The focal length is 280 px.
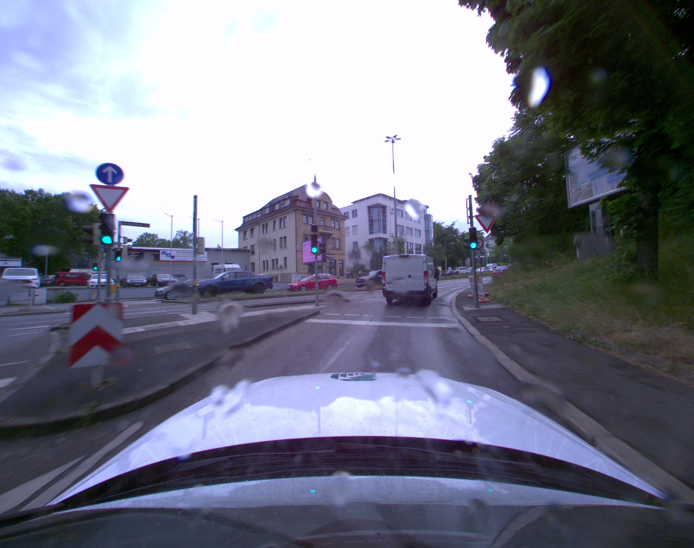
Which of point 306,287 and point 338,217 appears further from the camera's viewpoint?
point 338,217

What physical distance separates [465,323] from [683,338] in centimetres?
386

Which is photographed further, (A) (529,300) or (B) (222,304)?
(B) (222,304)

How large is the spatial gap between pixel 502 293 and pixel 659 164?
590cm

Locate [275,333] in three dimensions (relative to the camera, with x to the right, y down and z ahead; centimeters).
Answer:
(-170, 137, 661)

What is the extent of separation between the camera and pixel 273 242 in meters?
46.4

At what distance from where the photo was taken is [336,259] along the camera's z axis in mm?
46813

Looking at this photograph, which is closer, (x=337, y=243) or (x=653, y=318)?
(x=653, y=318)

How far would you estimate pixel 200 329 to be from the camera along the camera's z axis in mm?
6873

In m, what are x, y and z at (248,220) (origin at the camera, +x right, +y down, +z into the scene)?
(-18.91, -10.10, 53.14)

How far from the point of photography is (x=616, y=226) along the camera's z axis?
636 centimetres

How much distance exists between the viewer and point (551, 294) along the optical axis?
822 centimetres

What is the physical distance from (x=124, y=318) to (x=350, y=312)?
22.3 ft

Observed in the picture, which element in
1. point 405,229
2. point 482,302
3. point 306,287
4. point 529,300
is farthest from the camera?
point 405,229

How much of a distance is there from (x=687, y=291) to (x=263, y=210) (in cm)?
5034

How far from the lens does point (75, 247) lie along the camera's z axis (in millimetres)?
56068

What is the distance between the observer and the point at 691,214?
814 centimetres

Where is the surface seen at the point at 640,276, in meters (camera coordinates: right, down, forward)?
(6.18, 0.03, 5.83)

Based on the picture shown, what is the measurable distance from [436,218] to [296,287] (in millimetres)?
65578

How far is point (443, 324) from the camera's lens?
7.65 m

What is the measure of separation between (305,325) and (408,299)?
558 centimetres

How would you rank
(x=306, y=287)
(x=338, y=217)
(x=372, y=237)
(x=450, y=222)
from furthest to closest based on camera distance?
1. (x=450, y=222)
2. (x=372, y=237)
3. (x=338, y=217)
4. (x=306, y=287)

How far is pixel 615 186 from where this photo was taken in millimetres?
6399
